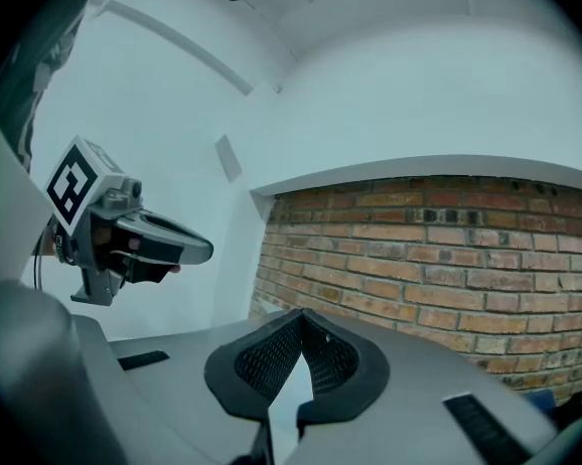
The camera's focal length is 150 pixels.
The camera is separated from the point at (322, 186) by 0.66 metres.
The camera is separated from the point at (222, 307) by 0.66 metres.
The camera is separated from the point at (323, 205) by 0.62 metres.
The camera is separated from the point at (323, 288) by 0.52 metres.
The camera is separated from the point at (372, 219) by 0.48 metres.
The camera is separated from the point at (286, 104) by 0.82 metres.
